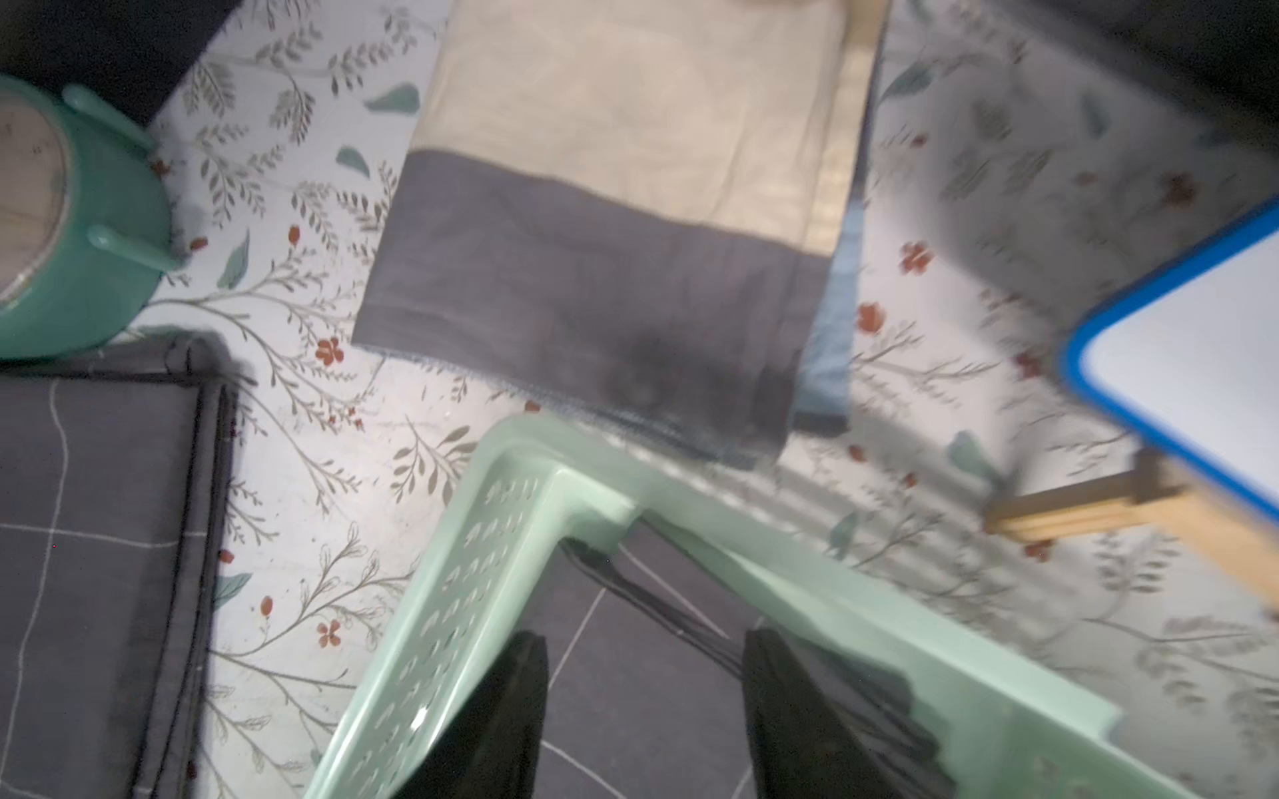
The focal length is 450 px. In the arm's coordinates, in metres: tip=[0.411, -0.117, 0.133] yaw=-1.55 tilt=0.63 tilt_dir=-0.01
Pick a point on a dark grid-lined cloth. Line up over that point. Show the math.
Dark grid-lined cloth: pixel (117, 417)
Going straight down, the gripper lands at: (633, 560)
Gap right in the image ≈ -0.235 m
Gap up in the image ≈ 0.060 m
Image right, in the arm's axes = (cos(yaw), sin(yaw)) = (cos(-1.55), sin(-1.55)) = (0.021, -1.000)
Image up, in the arm's axes = (-sin(yaw), cos(yaw)) = (1.000, 0.021)
Move = gap right · image right + gap up · image up = -0.235 · (0.021, -1.000) + 0.060 · (1.000, 0.021) = (0.055, 0.236) m
Target = tip + move = (0.411, -0.117) + (0.055, 0.236) = (0.466, 0.119) m
Distance to move = √(0.055² + 0.236²) = 0.242 m
Lined up before the move (within 0.02 m)? 0.242 ≥ 0.02, so no
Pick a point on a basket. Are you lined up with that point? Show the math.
Basket: pixel (1019, 728)
Going straight down, the gripper lands at: (633, 560)
Gap right in the image ≈ 0.174 m
Gap up in the image ≈ -0.069 m
Image right, in the arm's axes = (cos(yaw), sin(yaw)) = (cos(-1.55), sin(-1.55)) = (0.021, -1.000)
Image up, in the arm's axes = (-sin(yaw), cos(yaw)) = (1.000, 0.021)
Move = gap right · image right + gap up · image up = 0.174 · (0.021, -1.000) + (-0.069) · (1.000, 0.021) = (-0.065, -0.175) m
Target = tip + move = (0.411, -0.117) + (-0.065, -0.175) = (0.346, -0.292) m
Distance to move = √((-0.065)² + (-0.175)²) = 0.187 m
Lined up (within 0.02 m)? 0.187 ≥ 0.02, so no
